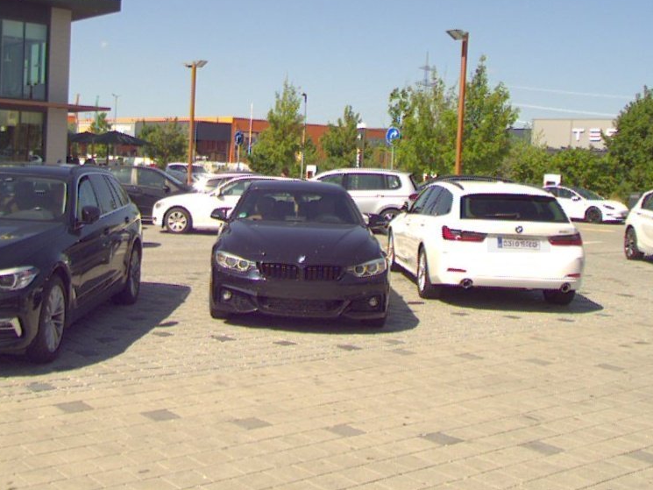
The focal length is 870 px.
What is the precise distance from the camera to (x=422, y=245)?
38.0 feet

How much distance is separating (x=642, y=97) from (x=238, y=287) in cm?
3979

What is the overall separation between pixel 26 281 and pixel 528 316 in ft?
19.3

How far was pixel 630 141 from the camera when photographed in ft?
144

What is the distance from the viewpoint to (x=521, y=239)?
10434mm

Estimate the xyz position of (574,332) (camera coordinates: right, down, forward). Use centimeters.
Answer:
(240, 82, 917)

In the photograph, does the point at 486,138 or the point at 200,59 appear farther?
the point at 200,59

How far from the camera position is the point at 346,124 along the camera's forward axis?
5986 centimetres

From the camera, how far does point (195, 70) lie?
3716 cm

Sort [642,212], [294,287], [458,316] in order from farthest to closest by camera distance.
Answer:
[642,212] → [458,316] → [294,287]

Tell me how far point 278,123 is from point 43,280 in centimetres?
3091

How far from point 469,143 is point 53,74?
73.4ft

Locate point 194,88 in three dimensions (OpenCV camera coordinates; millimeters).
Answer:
(-5758, -6511, 37197)

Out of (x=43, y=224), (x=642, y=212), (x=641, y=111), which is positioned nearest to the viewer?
(x=43, y=224)

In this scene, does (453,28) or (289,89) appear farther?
(289,89)

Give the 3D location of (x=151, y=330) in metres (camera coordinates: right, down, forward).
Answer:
(-1.61, 0.75, 7.89)

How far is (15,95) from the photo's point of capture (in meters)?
40.2

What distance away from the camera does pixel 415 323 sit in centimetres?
920

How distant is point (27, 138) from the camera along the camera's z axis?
49.6 metres

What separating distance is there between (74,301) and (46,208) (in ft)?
3.17

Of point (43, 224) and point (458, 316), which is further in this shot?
point (458, 316)

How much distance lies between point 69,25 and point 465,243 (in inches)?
1414

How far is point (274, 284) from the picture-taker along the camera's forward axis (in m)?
8.23
